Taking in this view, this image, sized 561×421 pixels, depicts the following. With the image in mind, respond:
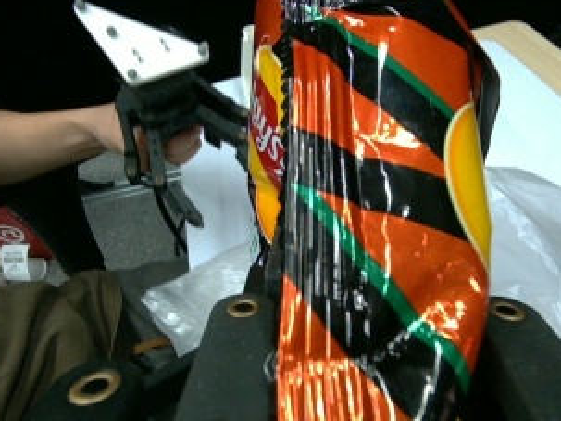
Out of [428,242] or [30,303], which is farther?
[30,303]

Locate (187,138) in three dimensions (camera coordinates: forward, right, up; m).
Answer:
(0.372, -0.083, 0.065)

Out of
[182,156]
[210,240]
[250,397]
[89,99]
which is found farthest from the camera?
[89,99]

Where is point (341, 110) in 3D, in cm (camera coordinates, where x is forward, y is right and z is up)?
(7.2, 1.1, 1.8)

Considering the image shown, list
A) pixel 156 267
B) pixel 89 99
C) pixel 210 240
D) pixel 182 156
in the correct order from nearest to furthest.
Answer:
pixel 182 156 < pixel 210 240 < pixel 156 267 < pixel 89 99

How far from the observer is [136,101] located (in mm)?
336

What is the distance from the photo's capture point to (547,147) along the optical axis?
0.455m

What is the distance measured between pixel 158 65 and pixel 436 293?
28.1 cm

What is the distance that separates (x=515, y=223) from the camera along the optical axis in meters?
0.278

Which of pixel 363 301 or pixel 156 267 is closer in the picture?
pixel 363 301

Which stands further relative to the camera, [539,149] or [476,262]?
[539,149]

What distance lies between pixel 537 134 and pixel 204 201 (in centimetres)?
41.5

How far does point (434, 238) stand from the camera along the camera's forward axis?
0.213ft

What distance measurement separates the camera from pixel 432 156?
0.067 metres

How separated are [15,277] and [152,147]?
120.3cm

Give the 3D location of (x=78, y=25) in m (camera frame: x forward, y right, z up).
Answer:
(1.183, -0.569, 0.525)

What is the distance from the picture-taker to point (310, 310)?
67 millimetres

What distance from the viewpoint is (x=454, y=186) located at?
6.7 cm

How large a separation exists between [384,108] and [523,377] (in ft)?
0.160

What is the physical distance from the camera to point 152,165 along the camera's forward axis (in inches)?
12.86

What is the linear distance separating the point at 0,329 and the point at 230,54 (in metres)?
1.031

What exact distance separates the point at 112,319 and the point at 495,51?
659mm

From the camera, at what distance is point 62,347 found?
1.392 ft
